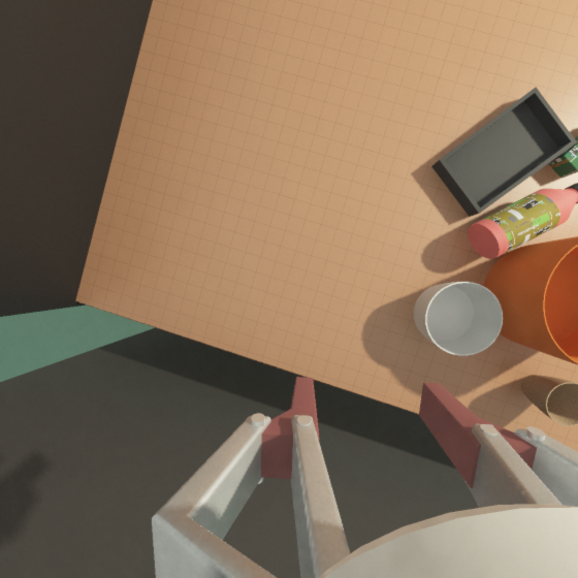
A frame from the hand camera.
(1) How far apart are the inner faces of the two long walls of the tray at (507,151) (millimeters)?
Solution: 96
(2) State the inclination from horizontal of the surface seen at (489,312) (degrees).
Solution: 85
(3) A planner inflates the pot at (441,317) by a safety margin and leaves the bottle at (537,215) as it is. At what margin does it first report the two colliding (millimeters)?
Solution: 54
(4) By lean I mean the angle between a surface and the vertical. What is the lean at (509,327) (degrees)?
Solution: 2
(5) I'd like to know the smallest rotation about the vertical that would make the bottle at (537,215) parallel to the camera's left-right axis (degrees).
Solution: 28
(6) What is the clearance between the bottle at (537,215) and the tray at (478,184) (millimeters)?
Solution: 10
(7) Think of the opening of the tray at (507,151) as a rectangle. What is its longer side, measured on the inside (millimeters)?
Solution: 167
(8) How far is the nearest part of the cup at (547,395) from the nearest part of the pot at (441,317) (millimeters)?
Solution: 111
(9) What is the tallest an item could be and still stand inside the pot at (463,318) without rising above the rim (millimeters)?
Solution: 61
